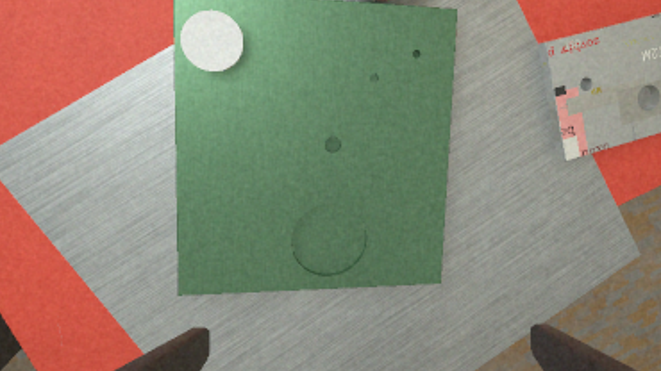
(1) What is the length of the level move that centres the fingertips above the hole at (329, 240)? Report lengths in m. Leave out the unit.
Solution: 0.039
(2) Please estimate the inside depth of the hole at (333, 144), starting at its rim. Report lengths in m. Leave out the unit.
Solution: 0.007
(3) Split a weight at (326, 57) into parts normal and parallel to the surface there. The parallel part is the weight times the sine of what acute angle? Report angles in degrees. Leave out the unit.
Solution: 0
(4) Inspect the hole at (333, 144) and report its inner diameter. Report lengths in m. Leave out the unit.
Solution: 0.011
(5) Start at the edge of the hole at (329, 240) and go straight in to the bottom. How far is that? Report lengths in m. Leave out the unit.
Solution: 0.005
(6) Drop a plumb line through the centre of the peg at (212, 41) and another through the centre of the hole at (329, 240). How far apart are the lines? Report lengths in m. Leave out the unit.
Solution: 0.154
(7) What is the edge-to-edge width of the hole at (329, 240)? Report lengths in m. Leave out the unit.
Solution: 0.054
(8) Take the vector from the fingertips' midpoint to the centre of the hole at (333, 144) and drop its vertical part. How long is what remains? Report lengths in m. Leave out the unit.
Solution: 0.032
